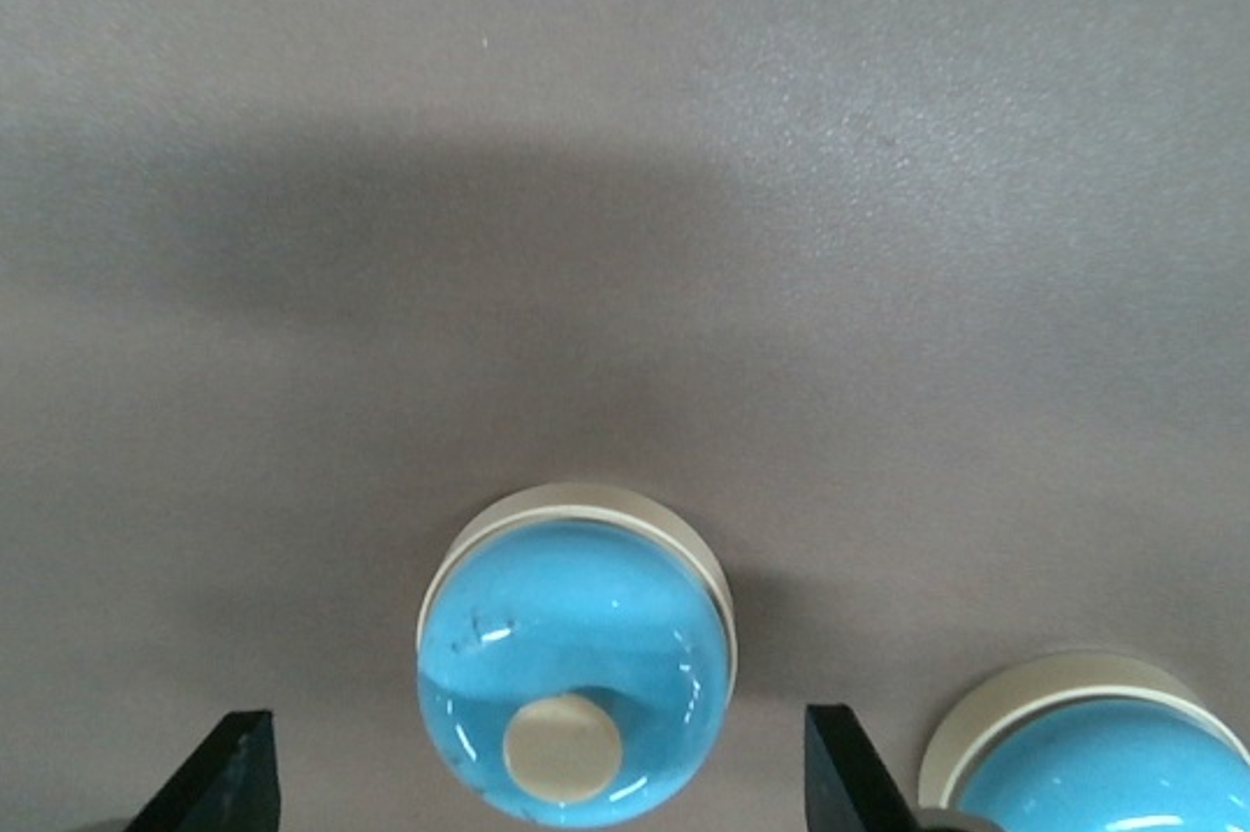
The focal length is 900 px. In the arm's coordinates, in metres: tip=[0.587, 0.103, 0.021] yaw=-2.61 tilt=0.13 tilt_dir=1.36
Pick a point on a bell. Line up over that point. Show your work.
Bell: at (573, 684)
Where the gripper would land: (539, 724)
Gap right in the picture ≈ 0.008 m
Gap up in the picture ≈ 0.015 m
Picture right, in the arm's axes = (cos(yaw), sin(yaw)) = (cos(-2.61), sin(-2.61)) = (-0.862, -0.507)
Picture up, in the arm's axes = (-sin(yaw), cos(yaw)) = (0.507, -0.862)
Move = gap right × picture right + gap up × picture up = 0.008 × (-0.862, -0.507) + 0.015 × (0.507, -0.862) = (0.001, -0.017) m
New position = tip + move = (0.587, 0.103) + (0.001, -0.017) = (0.588, 0.086) m
Distance to move = √(0.001² + (-0.017)²) = 0.017 m
Lined up to begin with (within 0.02 m)? 0.017 < 0.02, so yes
